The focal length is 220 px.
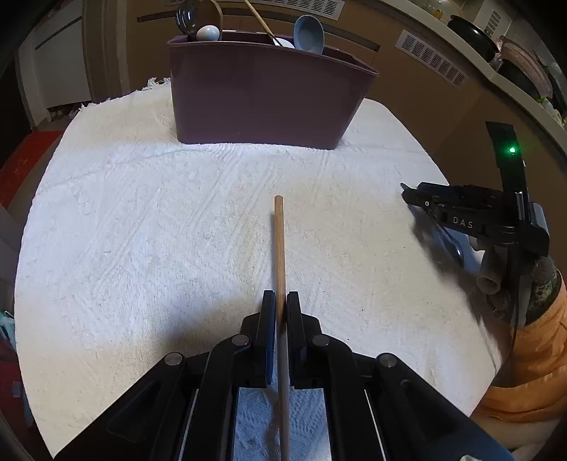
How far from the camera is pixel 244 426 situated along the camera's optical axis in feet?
0.313

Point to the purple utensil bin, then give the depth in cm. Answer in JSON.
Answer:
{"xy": [262, 103], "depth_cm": 16.5}

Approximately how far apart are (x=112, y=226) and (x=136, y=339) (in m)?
0.088

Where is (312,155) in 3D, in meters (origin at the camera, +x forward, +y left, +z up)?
(0.218, -0.032, 0.091)

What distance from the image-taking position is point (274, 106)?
17.1cm

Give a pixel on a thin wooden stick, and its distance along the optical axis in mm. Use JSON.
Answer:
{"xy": [279, 248], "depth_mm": 152}

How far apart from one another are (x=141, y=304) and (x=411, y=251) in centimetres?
23.4

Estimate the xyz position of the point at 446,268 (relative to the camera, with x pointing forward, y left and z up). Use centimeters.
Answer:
(19.5, -18.5, -3.1)

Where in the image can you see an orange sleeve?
(532,355)

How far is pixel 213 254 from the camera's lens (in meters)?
0.144

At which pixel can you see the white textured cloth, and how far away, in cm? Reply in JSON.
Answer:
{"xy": [160, 231], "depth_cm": 14.1}

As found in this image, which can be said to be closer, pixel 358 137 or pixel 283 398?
pixel 283 398

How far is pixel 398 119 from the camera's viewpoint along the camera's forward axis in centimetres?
63.7

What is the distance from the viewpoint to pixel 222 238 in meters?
0.151

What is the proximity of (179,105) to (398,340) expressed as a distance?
0.269 meters

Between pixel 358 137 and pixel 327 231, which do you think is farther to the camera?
pixel 358 137

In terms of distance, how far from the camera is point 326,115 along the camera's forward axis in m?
0.188

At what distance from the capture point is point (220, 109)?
0.162 meters

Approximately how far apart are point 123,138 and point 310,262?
23.3cm

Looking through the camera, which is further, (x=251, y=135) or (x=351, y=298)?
(x=251, y=135)

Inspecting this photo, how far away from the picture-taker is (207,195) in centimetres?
16.5
